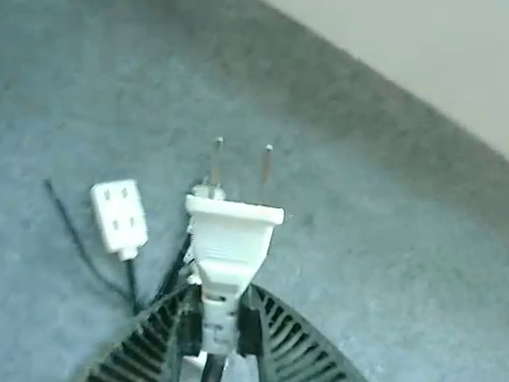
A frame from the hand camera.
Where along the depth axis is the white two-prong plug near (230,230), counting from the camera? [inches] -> 4 in
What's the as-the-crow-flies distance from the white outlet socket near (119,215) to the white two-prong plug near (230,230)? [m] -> 0.22 m
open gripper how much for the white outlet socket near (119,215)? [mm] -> 32 mm
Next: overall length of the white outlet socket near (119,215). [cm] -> 6 cm
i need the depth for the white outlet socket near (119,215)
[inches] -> 13 in
